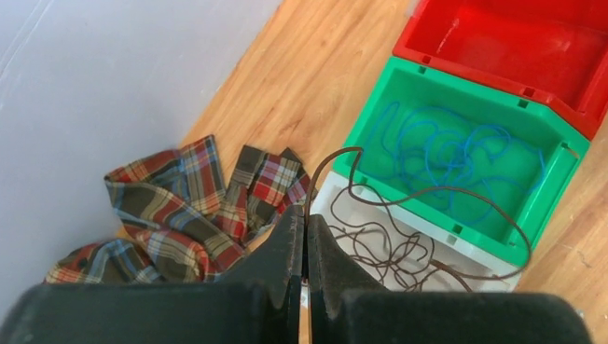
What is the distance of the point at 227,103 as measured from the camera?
0.551 m

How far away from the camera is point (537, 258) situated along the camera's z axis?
0.356 m

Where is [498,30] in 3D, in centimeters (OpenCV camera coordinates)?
(20.0, -14.6, 40.9)

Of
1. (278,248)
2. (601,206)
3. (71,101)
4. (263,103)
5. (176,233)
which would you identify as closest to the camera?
(278,248)

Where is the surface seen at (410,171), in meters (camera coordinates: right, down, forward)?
(0.111, -0.001, 0.419)

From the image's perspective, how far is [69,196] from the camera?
501mm

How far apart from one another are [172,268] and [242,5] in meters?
0.336

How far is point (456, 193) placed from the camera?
15.50 inches

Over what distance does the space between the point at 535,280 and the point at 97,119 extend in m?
0.484

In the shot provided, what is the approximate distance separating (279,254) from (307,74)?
16.84 inches

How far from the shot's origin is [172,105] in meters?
0.526

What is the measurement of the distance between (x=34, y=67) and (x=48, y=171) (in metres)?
0.129

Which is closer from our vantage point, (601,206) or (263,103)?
(601,206)

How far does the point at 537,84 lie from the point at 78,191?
533 mm

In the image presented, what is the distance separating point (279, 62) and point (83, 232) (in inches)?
13.87

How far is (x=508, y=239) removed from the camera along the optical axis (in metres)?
0.332

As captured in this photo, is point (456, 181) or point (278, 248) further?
point (456, 181)

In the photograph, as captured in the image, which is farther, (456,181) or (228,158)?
(228,158)

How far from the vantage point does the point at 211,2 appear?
472 mm

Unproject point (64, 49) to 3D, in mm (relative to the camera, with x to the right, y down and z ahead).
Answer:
(-236, -120, 394)

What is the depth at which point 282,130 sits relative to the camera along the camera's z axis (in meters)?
0.504

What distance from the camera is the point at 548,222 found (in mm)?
358

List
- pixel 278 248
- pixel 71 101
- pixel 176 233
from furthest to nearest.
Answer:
pixel 176 233, pixel 71 101, pixel 278 248
